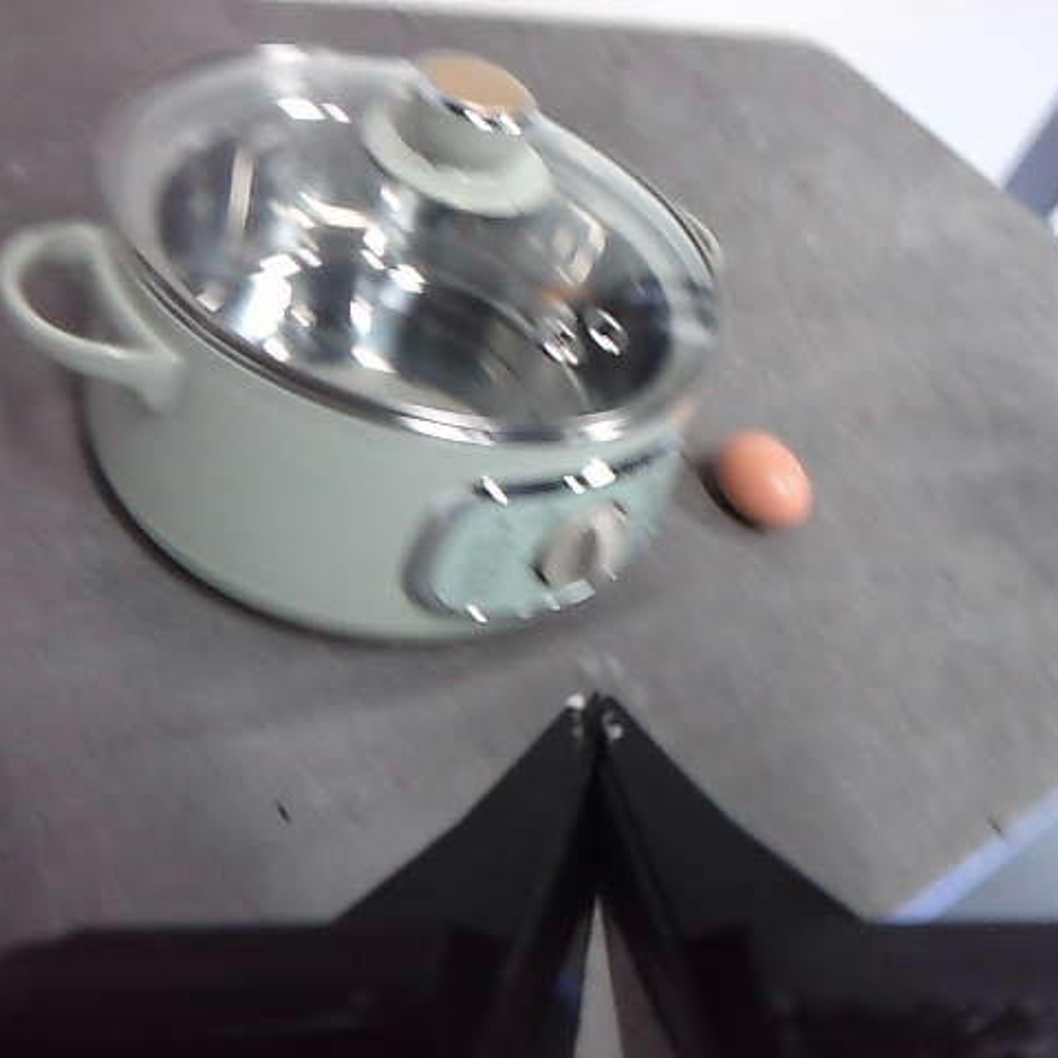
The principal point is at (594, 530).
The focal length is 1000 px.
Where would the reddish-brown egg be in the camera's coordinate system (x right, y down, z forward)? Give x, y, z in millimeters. (91, -30, 544)
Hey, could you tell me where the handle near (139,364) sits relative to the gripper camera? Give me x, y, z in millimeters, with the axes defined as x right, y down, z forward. (-142, -52, 316)
